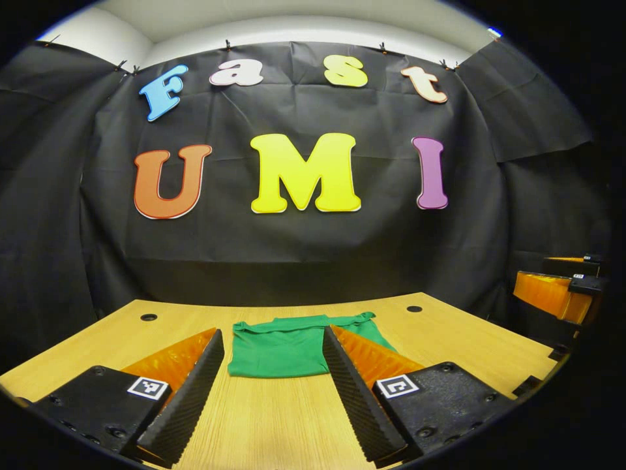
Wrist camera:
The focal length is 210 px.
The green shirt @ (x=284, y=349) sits 38 centimeters from the camera.
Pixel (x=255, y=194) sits 56 centimeters from the camera.
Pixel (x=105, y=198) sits 43 centimeters from the camera.
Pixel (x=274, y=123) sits 56 centimeters from the camera.
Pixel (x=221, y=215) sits 55 centimeters from the camera.
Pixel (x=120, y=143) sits 44 centimeters from the camera.
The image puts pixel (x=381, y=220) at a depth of 61 centimeters.
